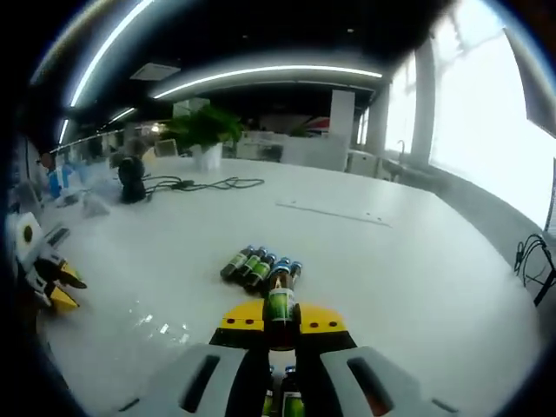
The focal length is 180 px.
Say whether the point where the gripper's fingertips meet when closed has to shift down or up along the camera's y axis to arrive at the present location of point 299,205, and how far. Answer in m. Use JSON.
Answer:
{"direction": "up", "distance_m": 0.074}

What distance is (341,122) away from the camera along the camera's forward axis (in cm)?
444.1

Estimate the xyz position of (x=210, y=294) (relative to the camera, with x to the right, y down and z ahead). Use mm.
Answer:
(-93, 100, 196)

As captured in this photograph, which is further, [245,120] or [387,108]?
[245,120]

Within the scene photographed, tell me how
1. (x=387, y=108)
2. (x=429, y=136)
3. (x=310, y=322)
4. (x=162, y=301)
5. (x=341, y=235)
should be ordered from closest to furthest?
1. (x=310, y=322)
2. (x=162, y=301)
3. (x=341, y=235)
4. (x=429, y=136)
5. (x=387, y=108)

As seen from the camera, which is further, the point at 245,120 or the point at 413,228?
the point at 245,120

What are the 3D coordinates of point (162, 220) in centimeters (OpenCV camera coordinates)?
(-28.3, 1.7, 34.7)

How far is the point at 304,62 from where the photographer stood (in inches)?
113.10

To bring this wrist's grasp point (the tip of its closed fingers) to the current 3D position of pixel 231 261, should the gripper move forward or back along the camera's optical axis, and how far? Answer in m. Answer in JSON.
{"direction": "forward", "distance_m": 0.107}

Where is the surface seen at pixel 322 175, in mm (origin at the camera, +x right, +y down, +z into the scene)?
(163, -165, 804)

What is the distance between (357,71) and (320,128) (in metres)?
2.009

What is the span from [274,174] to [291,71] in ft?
13.504

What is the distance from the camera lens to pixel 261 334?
70mm

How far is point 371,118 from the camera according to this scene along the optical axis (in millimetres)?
4079

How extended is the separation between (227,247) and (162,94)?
20.100 ft

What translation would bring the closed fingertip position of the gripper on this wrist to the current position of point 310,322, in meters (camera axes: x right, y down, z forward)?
(0.001, 0.001, -0.047)

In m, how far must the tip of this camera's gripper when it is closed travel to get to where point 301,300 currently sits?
0.090

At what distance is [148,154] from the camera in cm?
114.2

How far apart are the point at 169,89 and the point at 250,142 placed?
3239 millimetres

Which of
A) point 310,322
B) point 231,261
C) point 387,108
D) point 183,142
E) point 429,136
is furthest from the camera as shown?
point 387,108

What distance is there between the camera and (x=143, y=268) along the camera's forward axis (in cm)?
20.8

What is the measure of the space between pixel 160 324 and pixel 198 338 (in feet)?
0.167

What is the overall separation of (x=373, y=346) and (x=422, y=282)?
0.153 meters

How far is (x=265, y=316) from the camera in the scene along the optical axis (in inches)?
3.48

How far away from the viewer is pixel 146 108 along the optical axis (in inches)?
145.39

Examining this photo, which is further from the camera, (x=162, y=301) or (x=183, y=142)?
(x=183, y=142)

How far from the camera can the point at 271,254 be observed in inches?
10.08
